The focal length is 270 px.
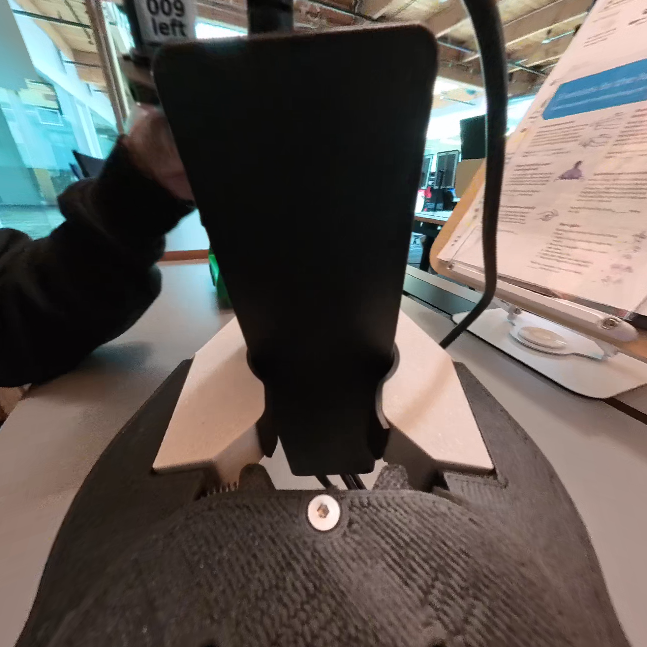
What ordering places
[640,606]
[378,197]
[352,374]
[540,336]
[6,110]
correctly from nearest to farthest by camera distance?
[378,197]
[352,374]
[640,606]
[540,336]
[6,110]

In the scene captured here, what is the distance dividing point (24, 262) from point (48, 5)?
691.3 centimetres

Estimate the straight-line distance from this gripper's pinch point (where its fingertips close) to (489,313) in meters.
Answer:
0.471

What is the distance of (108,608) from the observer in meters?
0.039

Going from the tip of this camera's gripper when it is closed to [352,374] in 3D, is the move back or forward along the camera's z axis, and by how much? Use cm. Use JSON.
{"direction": "back", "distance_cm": 6.2}

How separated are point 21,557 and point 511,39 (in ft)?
24.632

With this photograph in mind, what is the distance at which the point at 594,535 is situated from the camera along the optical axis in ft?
0.617

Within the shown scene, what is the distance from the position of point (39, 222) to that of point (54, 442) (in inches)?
228.47

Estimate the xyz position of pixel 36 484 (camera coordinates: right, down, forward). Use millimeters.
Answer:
(-214, 120, 203)

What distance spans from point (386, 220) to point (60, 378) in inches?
16.05

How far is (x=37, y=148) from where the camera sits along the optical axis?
161.98 inches

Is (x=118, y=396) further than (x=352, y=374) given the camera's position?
Yes

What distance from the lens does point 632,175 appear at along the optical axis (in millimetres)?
280

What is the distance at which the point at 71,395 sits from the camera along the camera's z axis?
0.935 ft

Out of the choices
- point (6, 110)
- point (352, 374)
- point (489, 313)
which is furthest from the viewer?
point (6, 110)

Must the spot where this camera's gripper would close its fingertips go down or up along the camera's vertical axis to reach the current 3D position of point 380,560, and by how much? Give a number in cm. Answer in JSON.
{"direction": "down", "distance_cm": 5.3}

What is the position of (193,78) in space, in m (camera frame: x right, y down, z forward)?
(-0.021, -0.040, 0.045)

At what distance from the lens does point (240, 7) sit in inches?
148.53

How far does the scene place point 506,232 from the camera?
1.198ft

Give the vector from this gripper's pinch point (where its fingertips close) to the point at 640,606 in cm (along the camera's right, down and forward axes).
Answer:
(18.2, 17.7, 0.4)

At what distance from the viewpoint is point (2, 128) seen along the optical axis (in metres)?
3.688

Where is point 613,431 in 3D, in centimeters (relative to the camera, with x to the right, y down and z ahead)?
(29.1, 10.8, 27.2)

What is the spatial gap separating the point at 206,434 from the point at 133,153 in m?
0.259

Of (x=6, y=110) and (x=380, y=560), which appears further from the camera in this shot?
(x=6, y=110)

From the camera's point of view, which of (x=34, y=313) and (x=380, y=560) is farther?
(x=34, y=313)

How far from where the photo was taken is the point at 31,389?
0.966ft

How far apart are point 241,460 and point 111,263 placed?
12.49 inches
